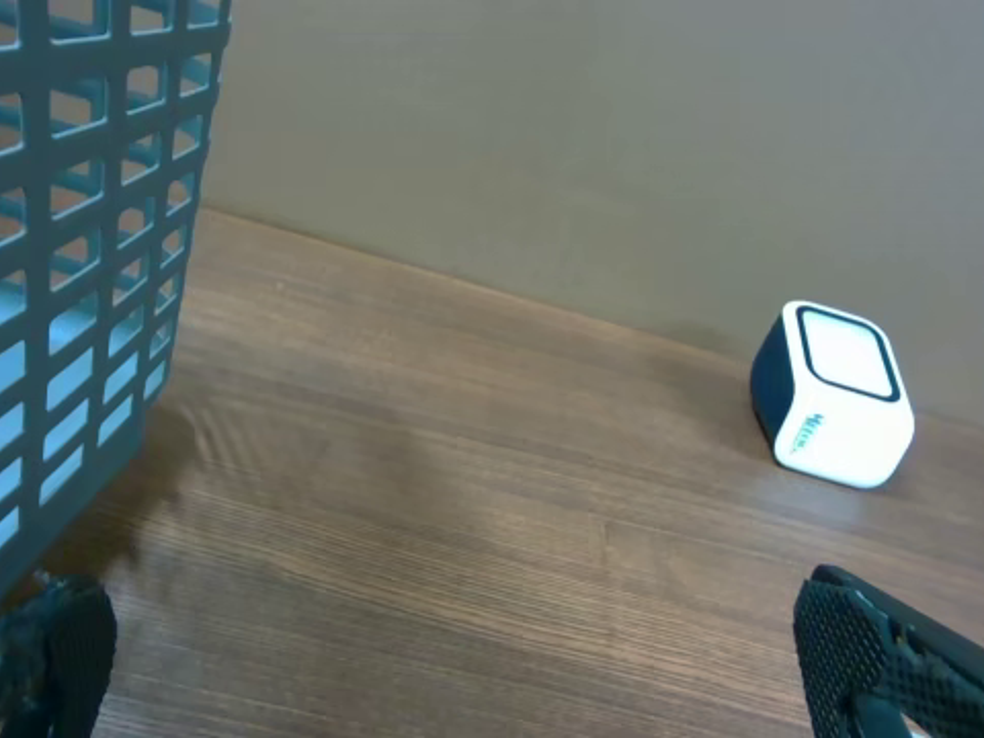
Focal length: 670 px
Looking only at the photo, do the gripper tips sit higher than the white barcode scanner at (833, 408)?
no
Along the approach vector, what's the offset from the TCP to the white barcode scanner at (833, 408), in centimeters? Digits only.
32.8
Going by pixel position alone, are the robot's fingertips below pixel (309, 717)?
no
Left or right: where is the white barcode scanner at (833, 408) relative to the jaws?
right
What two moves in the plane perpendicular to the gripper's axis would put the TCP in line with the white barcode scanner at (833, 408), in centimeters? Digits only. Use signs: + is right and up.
25.6, -15.2
